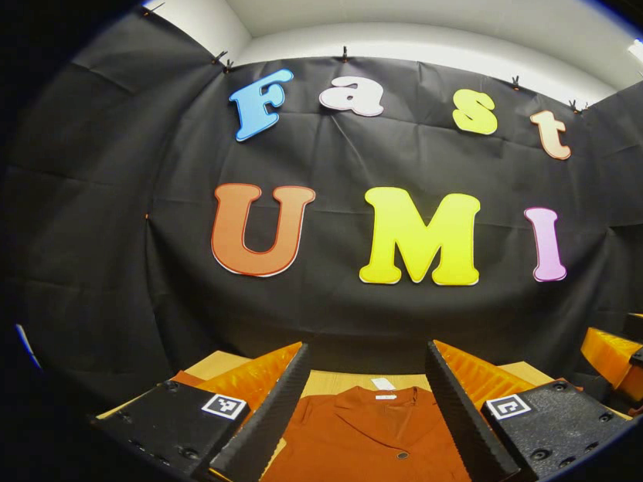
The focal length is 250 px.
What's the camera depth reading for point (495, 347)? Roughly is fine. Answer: 569mm
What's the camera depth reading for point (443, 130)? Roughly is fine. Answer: 645mm
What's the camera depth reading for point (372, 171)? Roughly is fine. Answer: 660mm
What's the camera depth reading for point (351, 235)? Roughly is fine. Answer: 650mm
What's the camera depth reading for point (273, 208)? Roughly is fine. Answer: 682mm
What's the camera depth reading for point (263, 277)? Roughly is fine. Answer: 670mm
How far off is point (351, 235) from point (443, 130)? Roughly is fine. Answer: 487mm
